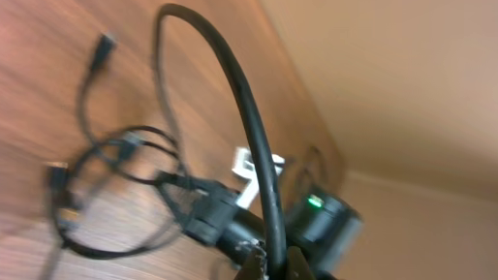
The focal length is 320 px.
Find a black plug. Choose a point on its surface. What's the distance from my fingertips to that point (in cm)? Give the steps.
Where the fingertips would meet: at (275, 262), depth ≈ 9.5 cm
Black plug: at (107, 43), depth ≈ 34.8 cm
Forward = object depth - fingertip depth = 34.8 - 9.5 = 25.3 cm
Right of the fingertips ≈ -19.1 cm
Down from the fingertips ≈ -15.4 cm
Straight-line distance = sqrt(forward^2 + right^2 + down^2) = sqrt(25.3^2 + (-19.1)^2 + (-15.4)^2) = 35.2 cm
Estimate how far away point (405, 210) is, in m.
0.94
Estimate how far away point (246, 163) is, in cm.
37.4
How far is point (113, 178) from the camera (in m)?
0.38
